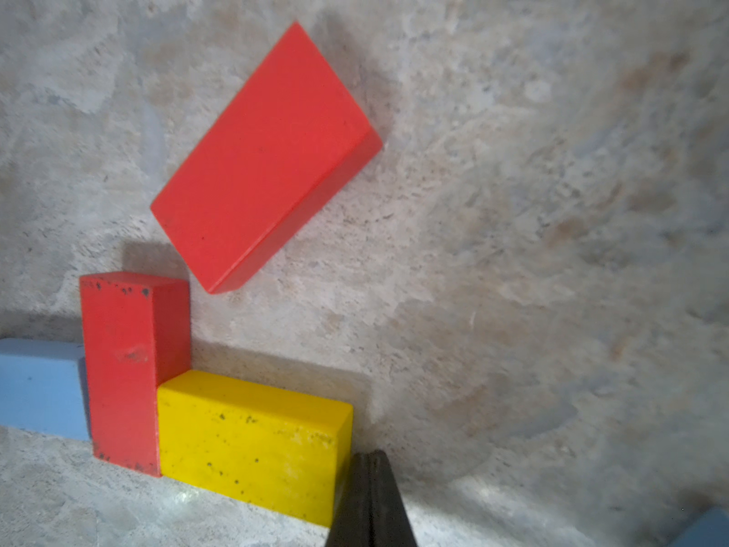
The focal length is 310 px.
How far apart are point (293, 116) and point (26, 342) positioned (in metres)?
0.143

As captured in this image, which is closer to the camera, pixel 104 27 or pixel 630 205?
pixel 630 205

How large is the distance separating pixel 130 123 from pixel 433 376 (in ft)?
0.411

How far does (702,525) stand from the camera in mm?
71

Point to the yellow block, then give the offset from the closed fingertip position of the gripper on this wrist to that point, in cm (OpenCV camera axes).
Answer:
(248, 441), offset (-3.5, -0.9, -0.4)

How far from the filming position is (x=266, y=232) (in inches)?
3.19

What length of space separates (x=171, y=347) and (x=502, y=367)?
0.103 metres

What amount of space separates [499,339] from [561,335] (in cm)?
1.5

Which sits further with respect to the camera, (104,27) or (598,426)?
(104,27)

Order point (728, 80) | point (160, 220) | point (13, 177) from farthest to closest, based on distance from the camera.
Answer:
point (13, 177) → point (160, 220) → point (728, 80)

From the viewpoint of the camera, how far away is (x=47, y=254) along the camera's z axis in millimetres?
124

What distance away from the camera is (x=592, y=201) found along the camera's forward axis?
74 mm

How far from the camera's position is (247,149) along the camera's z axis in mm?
81

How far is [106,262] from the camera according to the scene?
116mm

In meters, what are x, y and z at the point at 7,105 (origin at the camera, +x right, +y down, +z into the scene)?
(-0.134, -0.059, 0.120)

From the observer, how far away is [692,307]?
70mm

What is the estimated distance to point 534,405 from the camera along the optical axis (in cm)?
8.2

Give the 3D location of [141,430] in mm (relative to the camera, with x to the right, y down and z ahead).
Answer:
(-74, 49, 100)
